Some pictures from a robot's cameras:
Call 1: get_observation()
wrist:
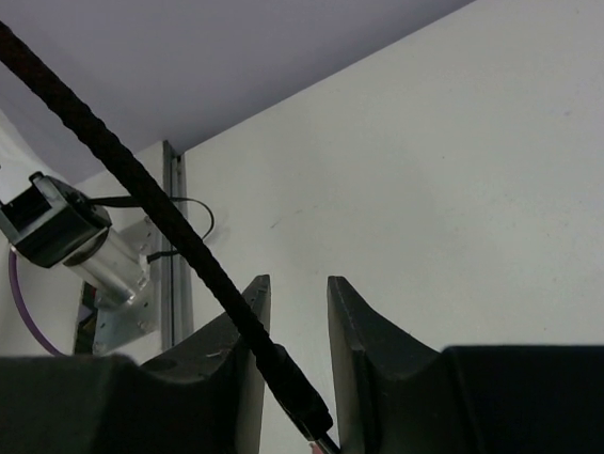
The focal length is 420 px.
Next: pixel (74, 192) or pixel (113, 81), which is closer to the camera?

Looks like pixel (74, 192).

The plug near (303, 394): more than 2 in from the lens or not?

yes

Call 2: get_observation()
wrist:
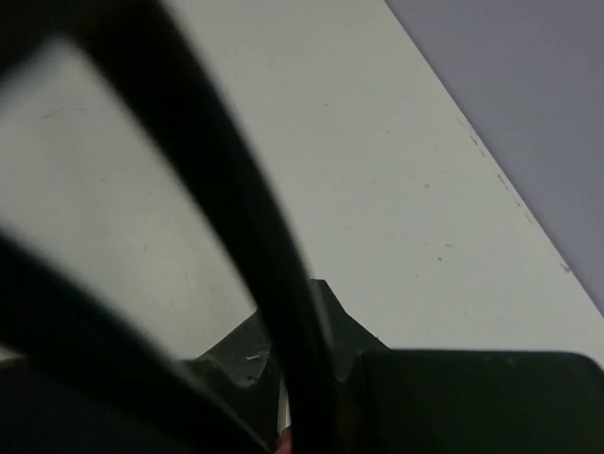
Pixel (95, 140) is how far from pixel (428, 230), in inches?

16.1 in or so.

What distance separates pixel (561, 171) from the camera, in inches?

It's 22.8 in away.

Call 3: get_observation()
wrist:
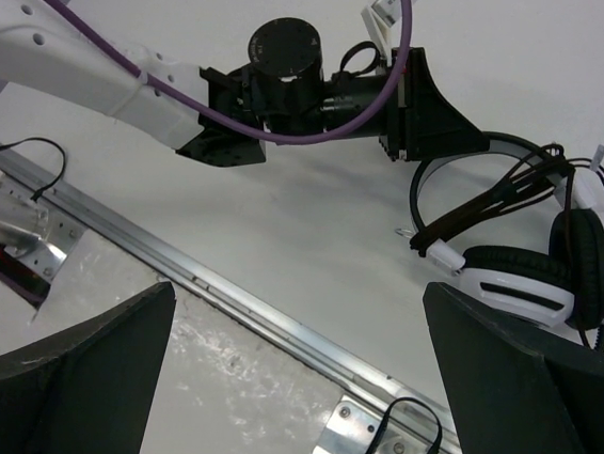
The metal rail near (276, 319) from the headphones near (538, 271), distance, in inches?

It's about 10.7 in.

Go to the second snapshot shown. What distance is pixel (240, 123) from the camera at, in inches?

Somewhere near 20.4 in.

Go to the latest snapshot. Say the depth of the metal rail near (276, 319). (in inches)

Around 18.9 in.

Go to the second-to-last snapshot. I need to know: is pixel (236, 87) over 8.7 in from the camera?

yes

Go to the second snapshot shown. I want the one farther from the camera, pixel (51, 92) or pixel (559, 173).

Pixel (559, 173) is further away.

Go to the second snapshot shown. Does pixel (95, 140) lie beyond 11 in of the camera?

yes

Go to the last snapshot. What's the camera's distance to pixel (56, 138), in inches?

Looks like 25.6 in.

